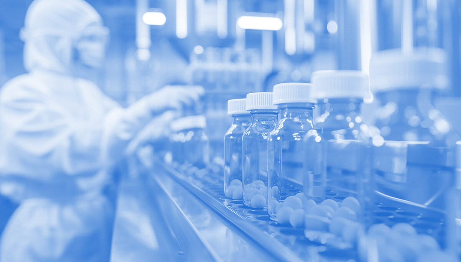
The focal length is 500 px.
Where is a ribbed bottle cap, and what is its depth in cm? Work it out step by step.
Position in the image: (408, 69)
Opposite edges: (369, 71), (445, 67)
Size in the image = sqrt((445 - 369)**2 + (71 - 67)**2) = 76 px
Actual size ~ 4.0 cm
Depth = focal length * actual size / size in the image = 500 * 4.0 / 76 = 26.3 cm
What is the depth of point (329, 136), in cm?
30.0
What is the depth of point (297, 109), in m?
0.314
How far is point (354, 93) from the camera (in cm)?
28.4
